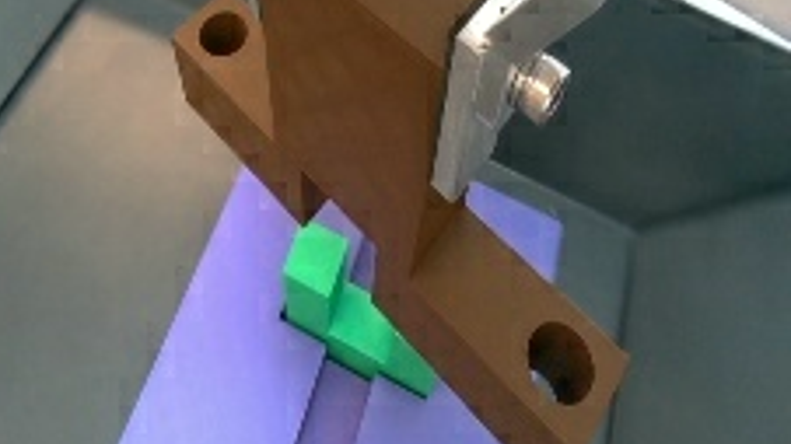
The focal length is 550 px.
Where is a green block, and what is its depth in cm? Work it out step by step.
Position in the image: (316, 260)
Edge pixels: (298, 327), (326, 230)
Size in pixels = sqrt((326 - 298)**2 + (327 - 230)**2) = 101 px
Physical size ~ 5.9 cm
Distance from the camera = focal length * physical size / size in pixels = 550 * 5.9 / 101 = 32.1 cm
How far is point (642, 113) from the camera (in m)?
0.403
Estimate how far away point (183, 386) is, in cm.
34.2
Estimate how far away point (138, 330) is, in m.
0.408
